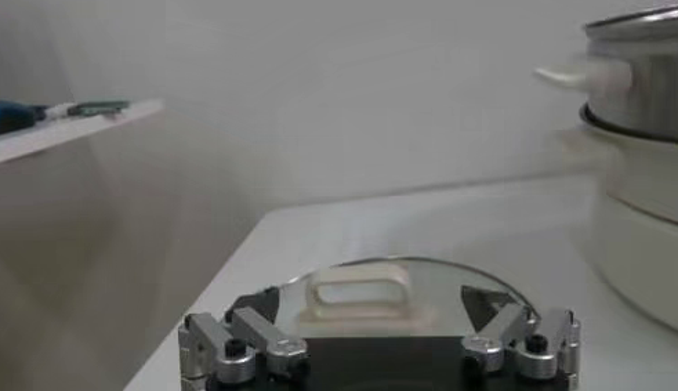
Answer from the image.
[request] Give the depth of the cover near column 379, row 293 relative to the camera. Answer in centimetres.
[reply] Somewhere near 38.2 cm.
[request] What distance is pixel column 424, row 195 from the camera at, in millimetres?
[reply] Its depth is about 686 mm.
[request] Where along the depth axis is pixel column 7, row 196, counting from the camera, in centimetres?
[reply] Estimated at 84.0 cm.
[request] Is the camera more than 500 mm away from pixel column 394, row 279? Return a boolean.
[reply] False
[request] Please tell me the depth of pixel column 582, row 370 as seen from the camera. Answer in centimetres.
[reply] Somewhere near 30.5 cm.
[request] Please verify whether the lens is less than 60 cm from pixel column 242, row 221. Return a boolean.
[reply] False
